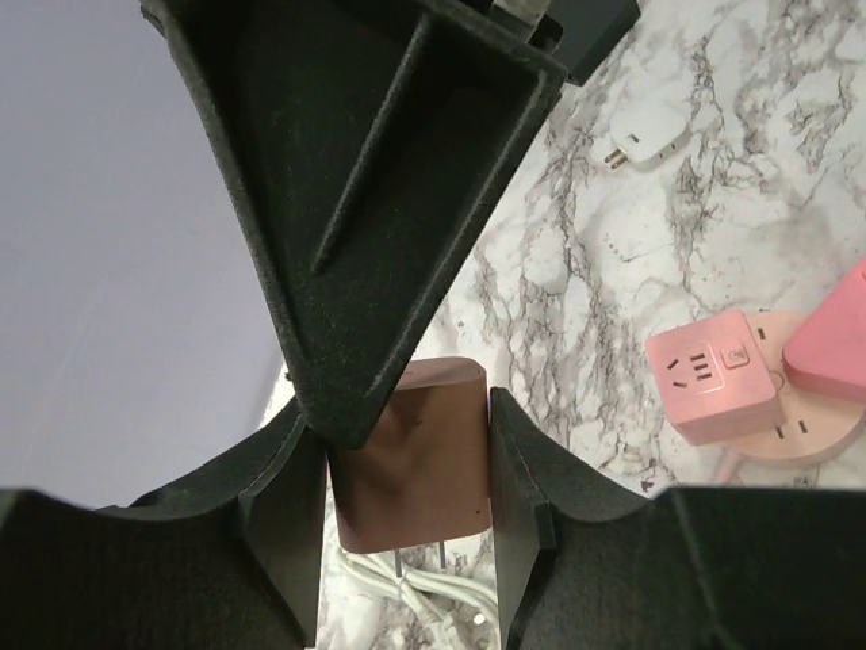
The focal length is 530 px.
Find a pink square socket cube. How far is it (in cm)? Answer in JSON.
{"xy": [717, 389], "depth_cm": 30.2}
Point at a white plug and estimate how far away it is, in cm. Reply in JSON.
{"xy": [647, 132], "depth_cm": 49.5}
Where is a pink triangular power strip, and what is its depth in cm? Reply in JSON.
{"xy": [826, 355], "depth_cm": 30.1}
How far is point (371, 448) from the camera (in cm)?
11.5
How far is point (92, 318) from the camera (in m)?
0.557
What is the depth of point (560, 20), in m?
0.621
